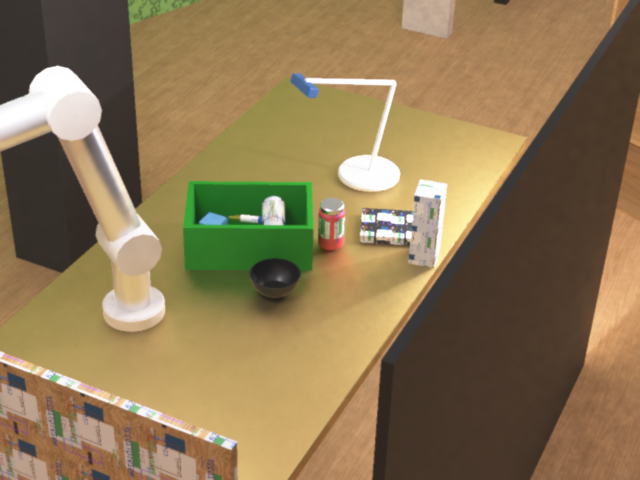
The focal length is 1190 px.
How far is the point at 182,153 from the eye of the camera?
4.65 meters

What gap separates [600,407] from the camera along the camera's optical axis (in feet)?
11.57

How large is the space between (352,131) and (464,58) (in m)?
2.20

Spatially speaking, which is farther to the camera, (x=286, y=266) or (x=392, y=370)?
(x=286, y=266)

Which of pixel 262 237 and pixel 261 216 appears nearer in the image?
pixel 262 237

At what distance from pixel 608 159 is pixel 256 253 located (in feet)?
3.01

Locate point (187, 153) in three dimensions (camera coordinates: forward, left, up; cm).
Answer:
(465.3, 52.0, 33.9)

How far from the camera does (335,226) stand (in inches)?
111.03

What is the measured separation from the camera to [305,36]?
18.185 feet

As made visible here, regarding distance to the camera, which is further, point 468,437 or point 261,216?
point 261,216

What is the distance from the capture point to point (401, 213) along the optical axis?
9.743 ft

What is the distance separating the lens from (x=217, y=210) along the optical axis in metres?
2.92

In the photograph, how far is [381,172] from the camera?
3.13 meters

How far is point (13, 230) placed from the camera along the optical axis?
398.8cm

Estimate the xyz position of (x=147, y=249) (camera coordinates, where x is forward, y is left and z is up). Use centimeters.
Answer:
(250.0, 36.4, -2.0)

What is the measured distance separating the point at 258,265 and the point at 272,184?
0.24 metres

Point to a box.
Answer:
(427, 223)

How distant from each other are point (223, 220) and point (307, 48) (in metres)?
2.71

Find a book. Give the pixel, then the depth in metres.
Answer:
(386, 226), 2.921 metres
